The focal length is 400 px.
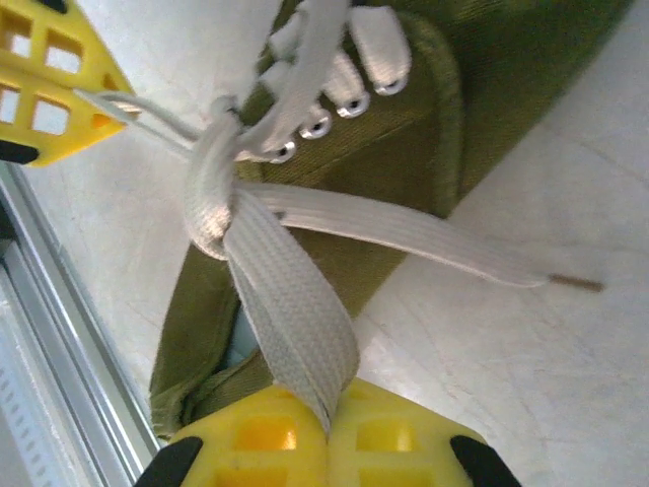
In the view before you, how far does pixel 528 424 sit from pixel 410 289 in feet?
0.212

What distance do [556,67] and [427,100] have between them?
3.4 cm

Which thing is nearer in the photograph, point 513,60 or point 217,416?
point 217,416

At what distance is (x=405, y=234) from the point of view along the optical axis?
4.26 inches

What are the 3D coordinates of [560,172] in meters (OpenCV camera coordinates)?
(0.082, -0.025, 0.135)

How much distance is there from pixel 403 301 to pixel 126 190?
0.181 meters

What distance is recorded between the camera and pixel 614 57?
127 millimetres

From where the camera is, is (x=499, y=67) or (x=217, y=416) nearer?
(x=217, y=416)

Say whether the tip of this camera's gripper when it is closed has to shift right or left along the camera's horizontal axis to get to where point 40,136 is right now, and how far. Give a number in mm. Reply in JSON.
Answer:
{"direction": "left", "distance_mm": 85}

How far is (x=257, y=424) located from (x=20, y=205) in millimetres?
324

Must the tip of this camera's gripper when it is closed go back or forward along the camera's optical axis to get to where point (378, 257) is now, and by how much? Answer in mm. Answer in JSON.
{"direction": "forward", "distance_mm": 39}

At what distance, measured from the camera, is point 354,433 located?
6.7cm

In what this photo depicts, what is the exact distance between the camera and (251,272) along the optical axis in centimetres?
7.7

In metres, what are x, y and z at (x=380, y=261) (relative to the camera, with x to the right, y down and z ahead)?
(0.020, 0.005, 0.134)

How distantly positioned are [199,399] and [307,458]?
0.111 metres

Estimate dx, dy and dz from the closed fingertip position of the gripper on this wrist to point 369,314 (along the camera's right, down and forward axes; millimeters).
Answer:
(20, -5, 79)

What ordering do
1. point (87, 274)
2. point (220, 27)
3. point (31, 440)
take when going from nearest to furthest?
1. point (220, 27)
2. point (87, 274)
3. point (31, 440)

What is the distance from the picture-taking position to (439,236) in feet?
0.373

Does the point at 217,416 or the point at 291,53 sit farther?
the point at 291,53

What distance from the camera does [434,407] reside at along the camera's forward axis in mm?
161

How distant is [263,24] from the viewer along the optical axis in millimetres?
189

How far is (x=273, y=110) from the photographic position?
0.096 m

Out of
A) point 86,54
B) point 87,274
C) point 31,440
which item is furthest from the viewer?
point 31,440

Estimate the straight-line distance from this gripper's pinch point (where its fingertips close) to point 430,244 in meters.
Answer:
0.050

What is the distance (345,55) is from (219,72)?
0.397 feet

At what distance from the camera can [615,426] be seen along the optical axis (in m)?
0.132

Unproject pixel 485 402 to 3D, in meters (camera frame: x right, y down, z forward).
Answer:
(0.063, 0.060, 0.151)
